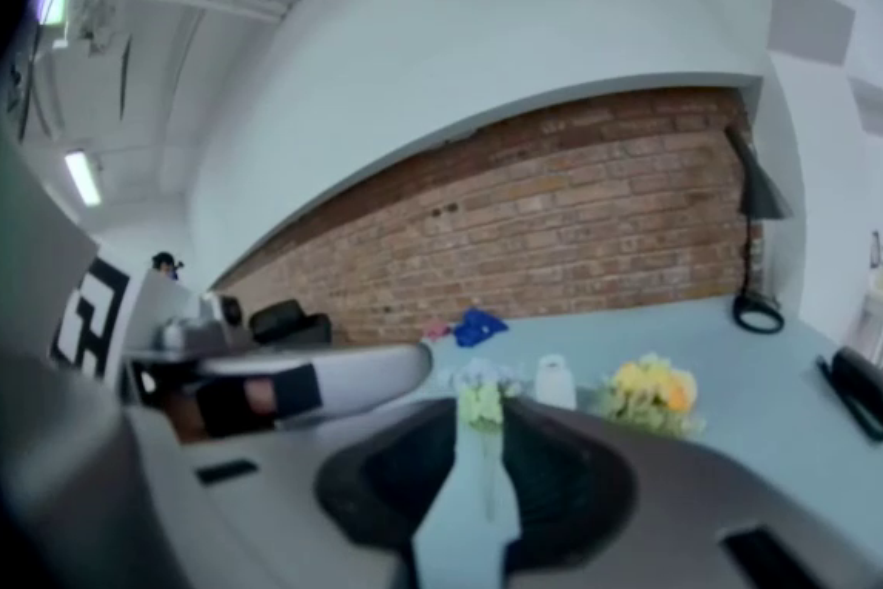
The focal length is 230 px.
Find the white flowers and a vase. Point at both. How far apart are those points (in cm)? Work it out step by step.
White flowers: at (480, 397), depth ≈ 37.8 cm
Vase: at (555, 380), depth ≈ 32.3 cm
Offset in the image plane ≈ 12.4 cm
Depth offset = 37.8 − 32.3 = 5.5 cm
Straight-line distance = √(offset in the image plane² + depth offset²) = √(12.4² + 5.5²) = 13.6 cm
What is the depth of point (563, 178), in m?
0.652
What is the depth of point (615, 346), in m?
0.520
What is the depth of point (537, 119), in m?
0.624
